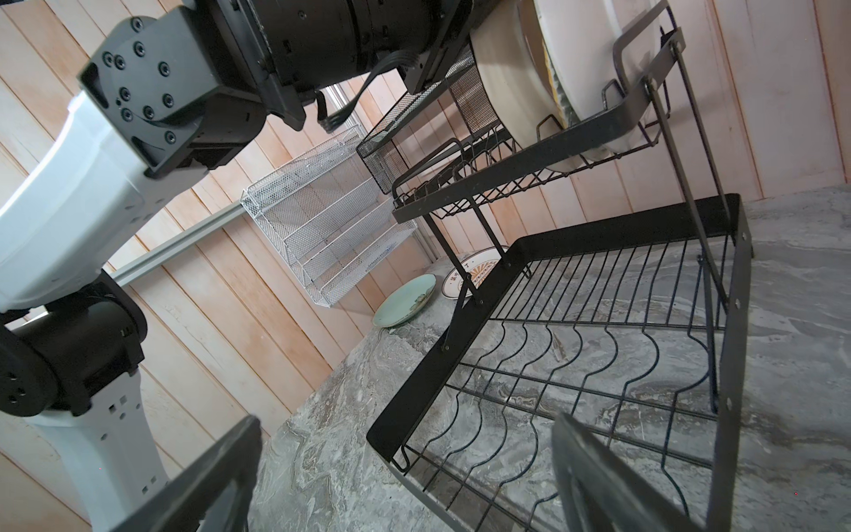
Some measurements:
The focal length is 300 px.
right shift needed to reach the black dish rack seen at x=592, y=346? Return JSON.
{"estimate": true}
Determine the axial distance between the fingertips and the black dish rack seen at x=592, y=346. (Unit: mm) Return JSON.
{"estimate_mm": 211}
